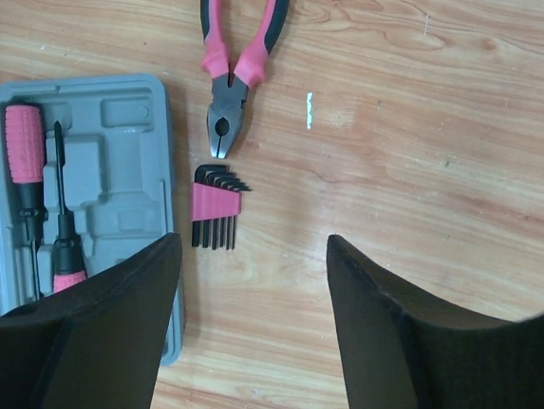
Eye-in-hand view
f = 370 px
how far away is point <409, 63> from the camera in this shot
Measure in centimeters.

approximately 26.3 centimeters

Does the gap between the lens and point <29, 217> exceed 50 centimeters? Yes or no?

no

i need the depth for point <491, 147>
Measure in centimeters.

approximately 26.7 centimeters

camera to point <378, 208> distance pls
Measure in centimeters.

approximately 27.2 centimeters

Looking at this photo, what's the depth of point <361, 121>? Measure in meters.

approximately 0.267 meters

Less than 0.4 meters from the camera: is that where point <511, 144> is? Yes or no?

yes

